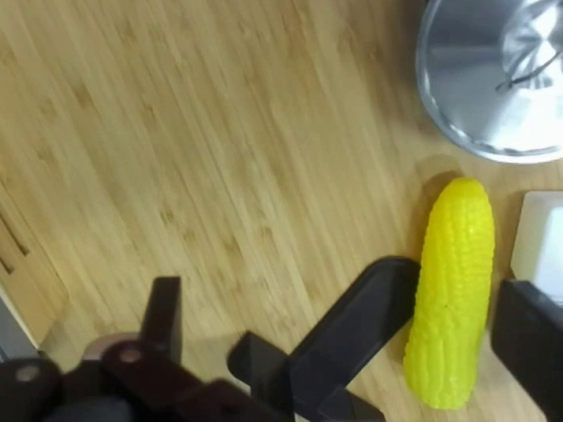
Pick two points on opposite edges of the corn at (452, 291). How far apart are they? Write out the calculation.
True span ≈ 15.3 cm
Edge pixels: (433, 407), (472, 178)
Span in pixels = √((472 − 433)² + (407 − 178)²) = 232 px
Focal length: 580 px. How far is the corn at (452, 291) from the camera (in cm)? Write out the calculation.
Depth = focal length × true span / span in pixels = 580 × 15.3 / 232 = 38.2 cm
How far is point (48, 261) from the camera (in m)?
0.393
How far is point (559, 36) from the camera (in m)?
0.266
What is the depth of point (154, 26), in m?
0.334
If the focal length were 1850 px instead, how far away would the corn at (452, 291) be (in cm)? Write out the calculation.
Depth = focal length × true span / span in pixels = 1850 × 15.3 / 232 = 122.0 cm
